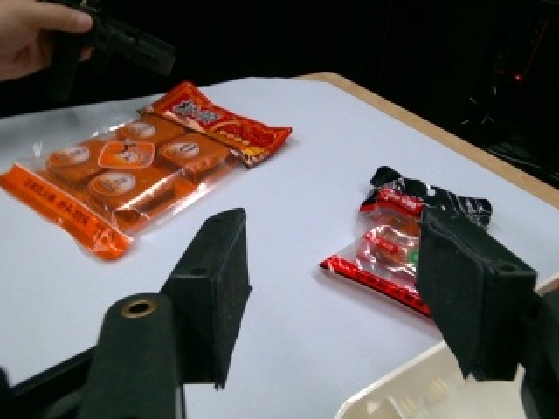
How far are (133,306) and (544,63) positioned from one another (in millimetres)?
2163

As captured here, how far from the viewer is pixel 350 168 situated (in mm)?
424

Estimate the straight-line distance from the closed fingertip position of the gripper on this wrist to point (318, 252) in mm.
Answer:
211

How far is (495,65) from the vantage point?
164.8cm

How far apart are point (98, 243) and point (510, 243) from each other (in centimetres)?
36.0

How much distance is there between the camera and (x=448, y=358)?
0.20 meters

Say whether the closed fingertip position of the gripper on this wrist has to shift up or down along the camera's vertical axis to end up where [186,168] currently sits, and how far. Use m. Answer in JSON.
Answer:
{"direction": "up", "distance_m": 0.049}

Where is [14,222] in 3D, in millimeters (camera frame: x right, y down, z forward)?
(-227, 11, 336)

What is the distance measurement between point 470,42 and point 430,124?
111.2 centimetres

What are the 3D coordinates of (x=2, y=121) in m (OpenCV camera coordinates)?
(-0.328, -0.105, 0.464)

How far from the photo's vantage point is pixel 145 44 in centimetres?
44.6

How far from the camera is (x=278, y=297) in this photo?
282 millimetres

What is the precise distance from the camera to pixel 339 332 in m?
0.26

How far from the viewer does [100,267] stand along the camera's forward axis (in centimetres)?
29.9

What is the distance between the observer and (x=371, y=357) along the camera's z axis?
24.7 cm

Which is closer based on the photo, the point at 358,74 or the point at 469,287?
the point at 469,287

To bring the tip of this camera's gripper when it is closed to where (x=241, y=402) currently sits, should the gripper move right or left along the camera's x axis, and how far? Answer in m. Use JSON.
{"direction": "left", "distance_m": 0.037}

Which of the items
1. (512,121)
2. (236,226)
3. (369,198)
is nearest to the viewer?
(236,226)

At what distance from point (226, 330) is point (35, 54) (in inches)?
18.18

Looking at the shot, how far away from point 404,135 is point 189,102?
0.29 meters

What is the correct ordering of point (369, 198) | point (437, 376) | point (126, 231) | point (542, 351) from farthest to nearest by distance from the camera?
point (369, 198) > point (126, 231) > point (437, 376) > point (542, 351)

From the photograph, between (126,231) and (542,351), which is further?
(126,231)

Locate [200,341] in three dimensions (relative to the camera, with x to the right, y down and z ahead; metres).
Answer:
(-0.015, 0.025, 0.072)

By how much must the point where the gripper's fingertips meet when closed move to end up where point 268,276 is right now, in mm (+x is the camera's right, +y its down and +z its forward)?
(-23, 44, 186)

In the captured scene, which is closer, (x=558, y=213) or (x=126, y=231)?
(x=126, y=231)

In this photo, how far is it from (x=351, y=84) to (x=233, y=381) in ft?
1.84

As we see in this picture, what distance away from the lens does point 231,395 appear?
0.739ft
